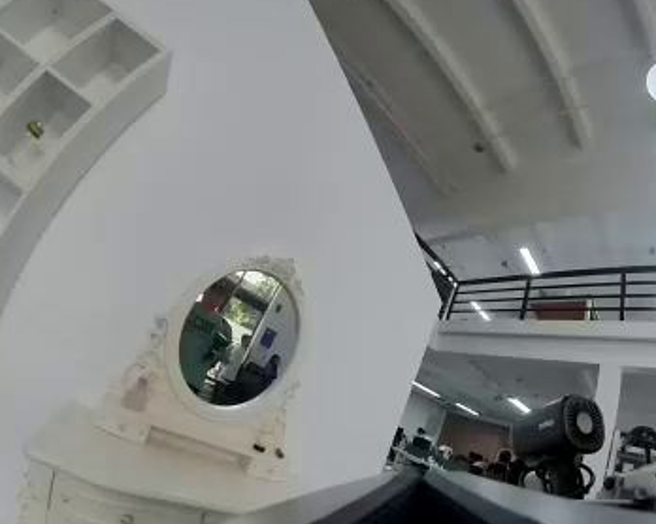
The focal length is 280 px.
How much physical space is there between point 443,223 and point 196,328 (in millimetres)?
5121

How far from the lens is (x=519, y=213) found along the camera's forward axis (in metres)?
4.330

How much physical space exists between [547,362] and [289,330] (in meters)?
3.004

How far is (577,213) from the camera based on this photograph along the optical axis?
3.606 metres

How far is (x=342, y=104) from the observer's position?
1629 mm

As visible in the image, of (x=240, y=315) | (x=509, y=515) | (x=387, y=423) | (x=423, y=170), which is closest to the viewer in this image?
(x=509, y=515)

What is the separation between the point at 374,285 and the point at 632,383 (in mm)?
3429

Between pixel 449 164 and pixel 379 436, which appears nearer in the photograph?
pixel 379 436

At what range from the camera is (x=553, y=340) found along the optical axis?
96.40 inches

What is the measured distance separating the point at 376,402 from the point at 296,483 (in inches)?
23.83

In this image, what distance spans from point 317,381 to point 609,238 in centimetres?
558.1

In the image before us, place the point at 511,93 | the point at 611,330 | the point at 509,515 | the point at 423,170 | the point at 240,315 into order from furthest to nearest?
1. the point at 423,170
2. the point at 511,93
3. the point at 611,330
4. the point at 240,315
5. the point at 509,515

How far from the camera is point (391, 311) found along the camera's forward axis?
5.190ft

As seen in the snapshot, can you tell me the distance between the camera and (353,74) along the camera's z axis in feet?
15.470

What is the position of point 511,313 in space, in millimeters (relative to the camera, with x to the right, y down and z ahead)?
(2470, 624, 3285)

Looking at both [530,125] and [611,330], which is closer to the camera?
[611,330]

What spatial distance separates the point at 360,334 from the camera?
4.723ft

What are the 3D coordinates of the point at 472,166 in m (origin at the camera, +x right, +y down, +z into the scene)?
(2.574, -1.910, 4.936)

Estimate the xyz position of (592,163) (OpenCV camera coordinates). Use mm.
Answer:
(4222, -1993, 3532)

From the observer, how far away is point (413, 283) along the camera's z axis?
1715 millimetres

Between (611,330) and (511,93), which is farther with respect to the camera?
(511,93)

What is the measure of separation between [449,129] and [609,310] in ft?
13.127

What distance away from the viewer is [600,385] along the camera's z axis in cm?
169.4
